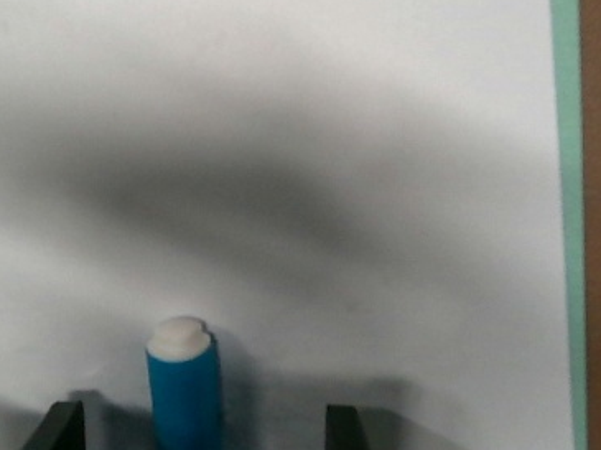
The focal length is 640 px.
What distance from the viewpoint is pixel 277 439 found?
0.167 meters

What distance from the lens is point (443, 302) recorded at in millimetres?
162

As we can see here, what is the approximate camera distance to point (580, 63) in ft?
0.502

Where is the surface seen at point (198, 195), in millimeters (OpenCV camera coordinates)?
(-25, -7, 153)

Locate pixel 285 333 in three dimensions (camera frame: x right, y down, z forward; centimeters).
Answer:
(-0.4, 2.7, 16.1)

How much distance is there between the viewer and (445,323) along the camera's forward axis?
6.41 inches

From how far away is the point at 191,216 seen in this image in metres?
0.154

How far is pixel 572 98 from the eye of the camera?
15.3 cm

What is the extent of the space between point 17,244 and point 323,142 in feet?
0.260

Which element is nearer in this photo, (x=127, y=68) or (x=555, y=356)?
(x=127, y=68)

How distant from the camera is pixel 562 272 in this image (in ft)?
0.531

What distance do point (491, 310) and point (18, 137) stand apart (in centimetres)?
12.3

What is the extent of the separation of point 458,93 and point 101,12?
0.280 ft

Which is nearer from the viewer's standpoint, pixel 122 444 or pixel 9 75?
pixel 9 75

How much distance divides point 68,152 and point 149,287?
0.038 metres

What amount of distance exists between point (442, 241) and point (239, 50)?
0.067m

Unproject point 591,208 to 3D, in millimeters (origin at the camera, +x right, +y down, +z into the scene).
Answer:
(71, -4, 160)

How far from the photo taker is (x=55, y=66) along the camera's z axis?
5.70 inches

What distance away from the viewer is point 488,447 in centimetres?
17.1

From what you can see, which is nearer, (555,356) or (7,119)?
(7,119)

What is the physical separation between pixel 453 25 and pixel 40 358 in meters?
0.130
